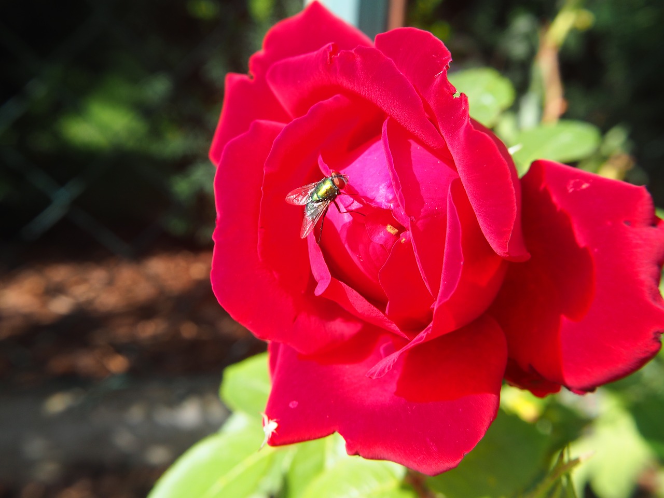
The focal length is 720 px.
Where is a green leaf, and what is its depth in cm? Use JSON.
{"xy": [556, 143], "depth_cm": 14.0}
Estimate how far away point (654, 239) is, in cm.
8.1
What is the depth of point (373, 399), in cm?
9.0
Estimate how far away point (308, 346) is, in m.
0.094
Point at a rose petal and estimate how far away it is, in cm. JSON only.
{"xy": [393, 397], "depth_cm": 8.9}
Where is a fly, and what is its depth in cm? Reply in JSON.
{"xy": [317, 201], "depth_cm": 9.5}
